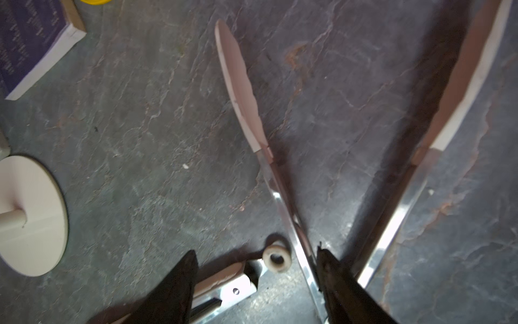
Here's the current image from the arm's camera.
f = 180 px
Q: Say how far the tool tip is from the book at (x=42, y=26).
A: 29.4 cm
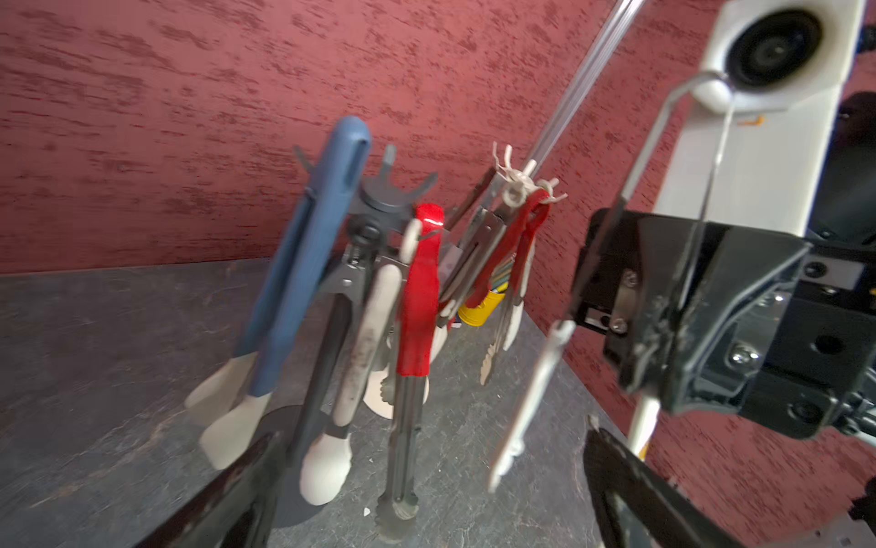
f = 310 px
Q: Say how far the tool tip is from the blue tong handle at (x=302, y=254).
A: 11.0 cm
